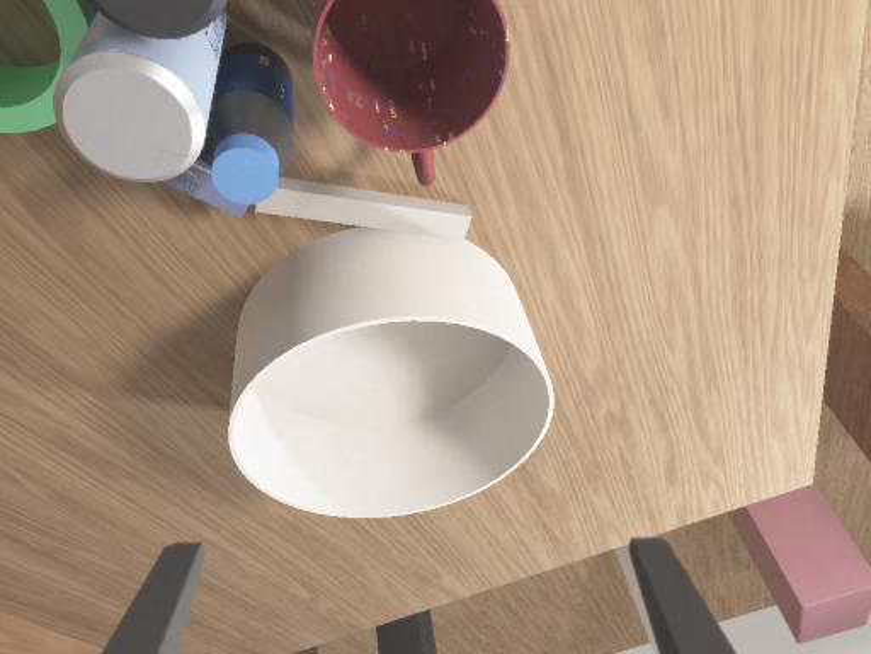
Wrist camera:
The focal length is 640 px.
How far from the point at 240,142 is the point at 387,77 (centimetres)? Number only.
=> 11.5
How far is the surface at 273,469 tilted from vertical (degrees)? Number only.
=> 0
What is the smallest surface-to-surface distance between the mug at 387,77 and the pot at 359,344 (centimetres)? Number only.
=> 6.7
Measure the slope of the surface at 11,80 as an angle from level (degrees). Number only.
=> 90
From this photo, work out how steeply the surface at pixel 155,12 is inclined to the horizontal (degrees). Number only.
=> 0
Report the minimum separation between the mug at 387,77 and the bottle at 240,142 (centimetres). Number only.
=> 2.5
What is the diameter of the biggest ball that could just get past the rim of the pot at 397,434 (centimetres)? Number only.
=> 22.9
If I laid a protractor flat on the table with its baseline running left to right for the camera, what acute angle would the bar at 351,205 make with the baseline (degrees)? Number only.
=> 16
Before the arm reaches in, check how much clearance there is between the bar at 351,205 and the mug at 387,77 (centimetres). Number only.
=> 5.0
